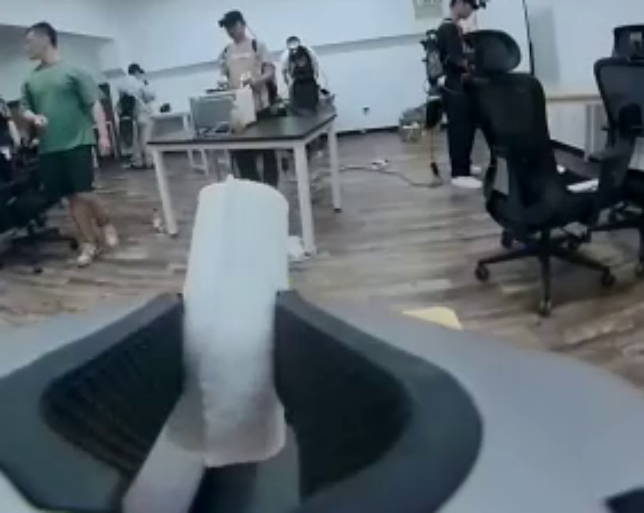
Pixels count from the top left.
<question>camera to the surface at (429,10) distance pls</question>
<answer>4.26 m</answer>
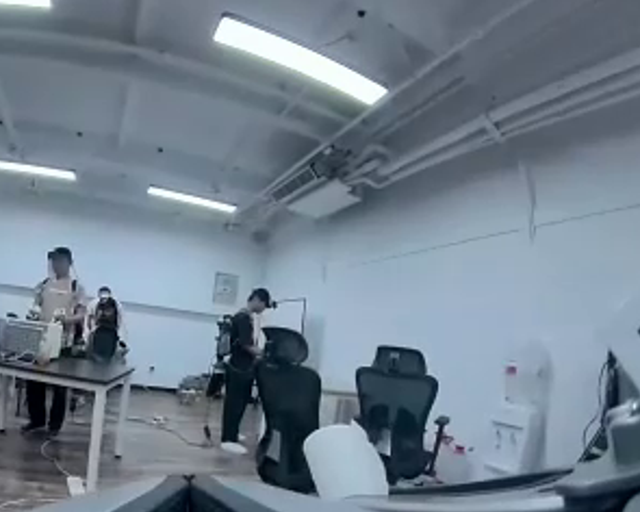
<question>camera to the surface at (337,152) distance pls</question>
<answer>3.65 m</answer>
